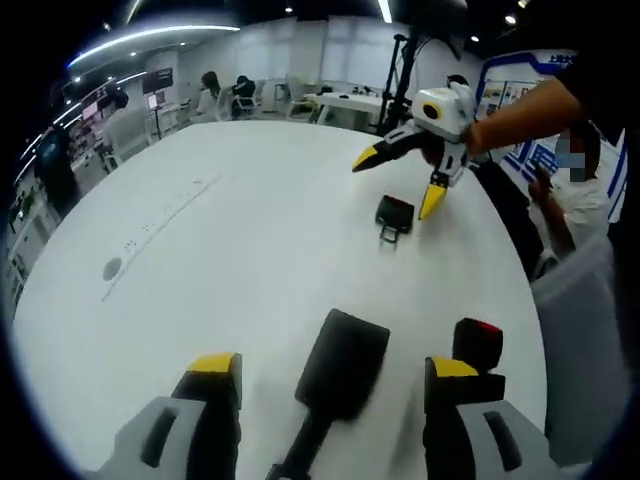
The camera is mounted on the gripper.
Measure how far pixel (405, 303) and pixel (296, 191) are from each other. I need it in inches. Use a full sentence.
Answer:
Between pixel (405, 303) and pixel (296, 191), the distance is 9.2 inches.
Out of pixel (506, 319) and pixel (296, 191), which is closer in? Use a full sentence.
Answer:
Between pixel (296, 191) and pixel (506, 319), the nearer to the camera turns out to be pixel (506, 319).
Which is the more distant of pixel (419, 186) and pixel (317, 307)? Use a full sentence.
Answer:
Of pixel (419, 186) and pixel (317, 307), the one sitting further away is pixel (419, 186).
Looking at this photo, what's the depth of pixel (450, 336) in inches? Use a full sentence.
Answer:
From the lens, pixel (450, 336) is about 7.2 inches away.
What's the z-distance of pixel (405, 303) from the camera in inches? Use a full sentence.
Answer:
Pixel (405, 303) has a depth from the camera of 8.2 inches.
